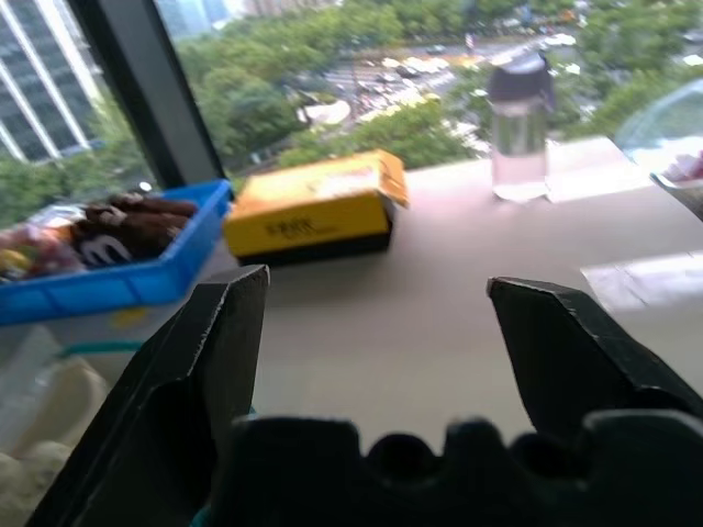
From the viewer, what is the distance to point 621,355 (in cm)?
6.3

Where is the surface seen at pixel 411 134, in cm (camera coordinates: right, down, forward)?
(13.5, -26.5, 89.0)

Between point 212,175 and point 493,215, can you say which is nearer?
point 493,215

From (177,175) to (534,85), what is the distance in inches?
29.32

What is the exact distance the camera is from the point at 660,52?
76.3cm

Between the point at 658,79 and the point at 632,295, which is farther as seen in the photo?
the point at 658,79

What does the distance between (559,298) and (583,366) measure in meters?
0.01

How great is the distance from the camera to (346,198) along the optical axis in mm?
489

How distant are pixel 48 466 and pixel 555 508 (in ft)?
1.04

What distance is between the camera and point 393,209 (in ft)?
1.81

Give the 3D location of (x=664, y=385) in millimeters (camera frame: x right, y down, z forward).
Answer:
(44, 17, 59)

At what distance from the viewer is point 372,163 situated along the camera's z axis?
567mm

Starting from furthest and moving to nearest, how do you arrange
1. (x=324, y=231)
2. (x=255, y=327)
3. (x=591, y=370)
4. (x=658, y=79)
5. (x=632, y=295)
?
1. (x=658, y=79)
2. (x=324, y=231)
3. (x=632, y=295)
4. (x=255, y=327)
5. (x=591, y=370)

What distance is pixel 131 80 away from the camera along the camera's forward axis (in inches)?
32.74

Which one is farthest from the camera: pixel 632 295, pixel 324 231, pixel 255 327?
pixel 324 231

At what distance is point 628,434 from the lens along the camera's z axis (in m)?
0.05

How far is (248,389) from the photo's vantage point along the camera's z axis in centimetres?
8.2

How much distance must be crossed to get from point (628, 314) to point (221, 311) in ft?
1.24

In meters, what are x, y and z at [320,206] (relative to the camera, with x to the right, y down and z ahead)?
(-0.029, -0.064, 0.496)

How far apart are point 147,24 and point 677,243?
0.92 meters

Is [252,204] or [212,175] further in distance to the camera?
[212,175]

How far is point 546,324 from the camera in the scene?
7.8cm

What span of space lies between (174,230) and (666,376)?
24.91 inches
